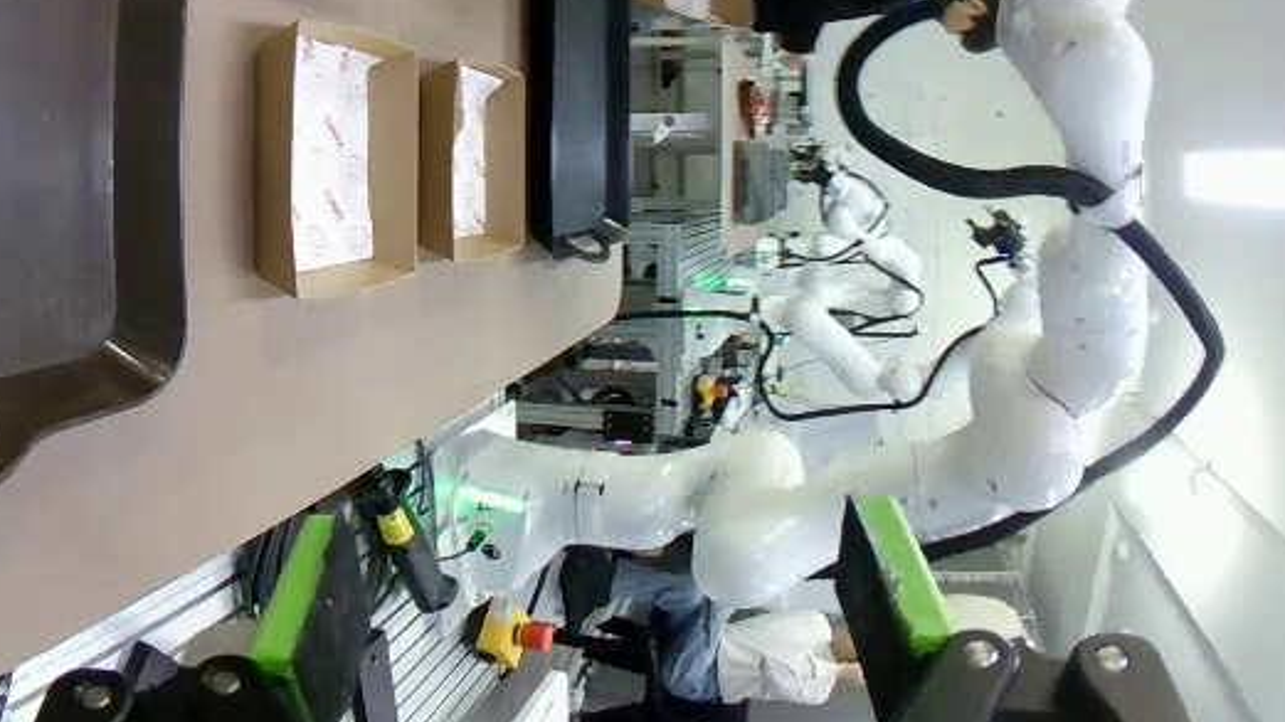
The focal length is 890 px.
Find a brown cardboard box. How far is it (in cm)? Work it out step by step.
Location: (390, 82)
Endpoints: (337, 25), (337, 294)
Span in pixels = 294 - 25 = 269 px
Real span ≈ 15.7 cm
Distance = focal length · real span / span in pixels = 890 · 15.7 / 269 = 51.9 cm
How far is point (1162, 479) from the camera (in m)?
3.039
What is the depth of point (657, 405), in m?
2.592
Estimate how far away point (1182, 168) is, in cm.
307.6
